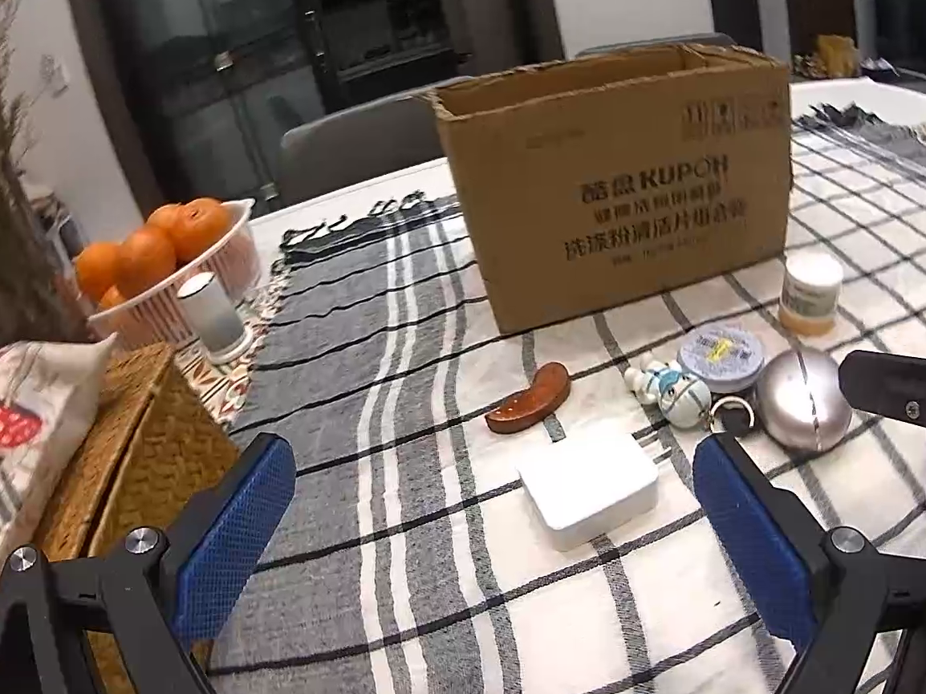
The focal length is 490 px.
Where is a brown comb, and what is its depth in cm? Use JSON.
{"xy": [530, 409], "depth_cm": 26.2}
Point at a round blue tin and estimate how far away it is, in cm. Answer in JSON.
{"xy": [720, 355], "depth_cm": 24.6}
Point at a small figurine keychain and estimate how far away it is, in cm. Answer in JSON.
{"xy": [667, 386], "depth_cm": 23.2}
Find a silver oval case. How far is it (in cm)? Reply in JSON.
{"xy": [803, 399], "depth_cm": 19.6}
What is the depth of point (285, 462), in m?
0.10
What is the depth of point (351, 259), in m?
0.50
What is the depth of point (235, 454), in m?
0.27
